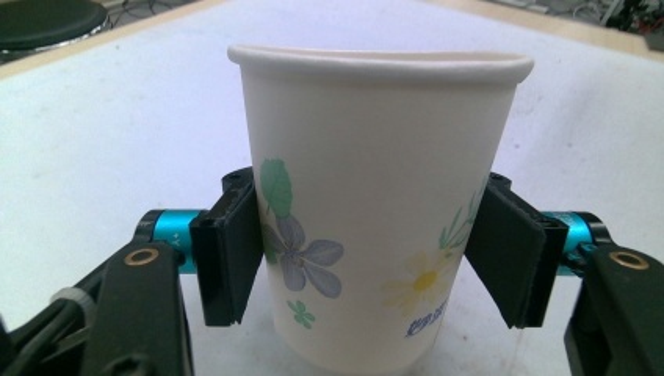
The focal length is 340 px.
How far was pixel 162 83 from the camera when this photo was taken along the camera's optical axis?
0.23 meters

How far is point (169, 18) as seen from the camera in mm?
312

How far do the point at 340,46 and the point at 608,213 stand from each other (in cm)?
21.8

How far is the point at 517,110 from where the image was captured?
8.88 inches

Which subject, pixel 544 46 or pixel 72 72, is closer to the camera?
pixel 72 72

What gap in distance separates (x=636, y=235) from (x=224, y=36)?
30.8 centimetres

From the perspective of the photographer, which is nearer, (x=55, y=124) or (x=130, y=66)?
(x=55, y=124)

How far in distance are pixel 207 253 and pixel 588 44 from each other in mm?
383

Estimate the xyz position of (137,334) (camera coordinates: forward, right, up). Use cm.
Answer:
(4.5, -2.6, -2.0)

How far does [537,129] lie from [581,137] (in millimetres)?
25

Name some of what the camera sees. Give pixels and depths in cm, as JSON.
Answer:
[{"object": "white paper cup", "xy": [376, 157], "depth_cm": 5.4}]

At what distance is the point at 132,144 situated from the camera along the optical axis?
0.19m

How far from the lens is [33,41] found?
0.76 meters

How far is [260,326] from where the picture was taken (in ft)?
0.41

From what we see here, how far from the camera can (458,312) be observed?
0.13 metres

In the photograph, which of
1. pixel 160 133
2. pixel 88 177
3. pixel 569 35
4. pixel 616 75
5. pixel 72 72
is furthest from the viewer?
pixel 569 35

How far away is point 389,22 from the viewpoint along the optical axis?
323 millimetres

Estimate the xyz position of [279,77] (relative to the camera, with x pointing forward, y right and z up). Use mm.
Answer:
(54, -8, 17)
